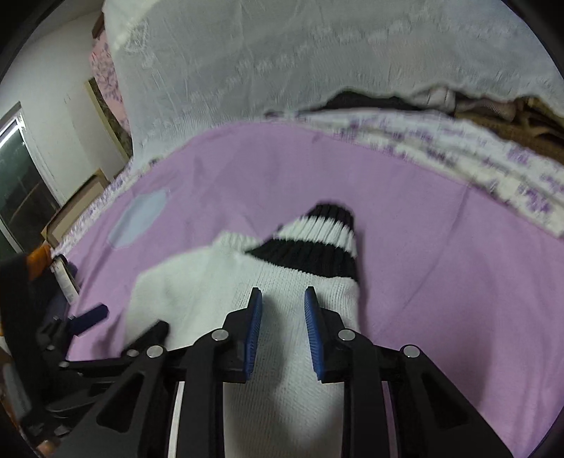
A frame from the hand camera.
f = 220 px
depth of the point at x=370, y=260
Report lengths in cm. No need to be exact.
17 centimeters
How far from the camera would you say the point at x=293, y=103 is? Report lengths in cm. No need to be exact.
48 centimeters
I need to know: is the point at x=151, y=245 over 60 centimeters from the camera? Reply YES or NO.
NO
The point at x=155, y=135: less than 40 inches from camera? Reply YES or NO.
YES
